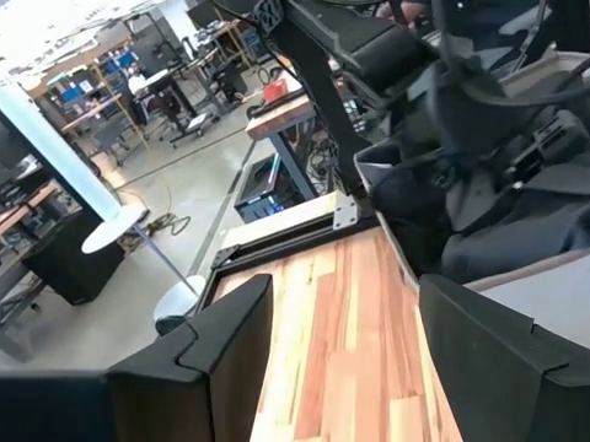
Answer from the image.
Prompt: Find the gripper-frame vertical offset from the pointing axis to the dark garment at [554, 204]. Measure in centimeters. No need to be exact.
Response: down by 4

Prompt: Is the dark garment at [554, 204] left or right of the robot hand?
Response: right

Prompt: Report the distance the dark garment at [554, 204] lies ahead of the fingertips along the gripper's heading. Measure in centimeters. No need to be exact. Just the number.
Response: 20

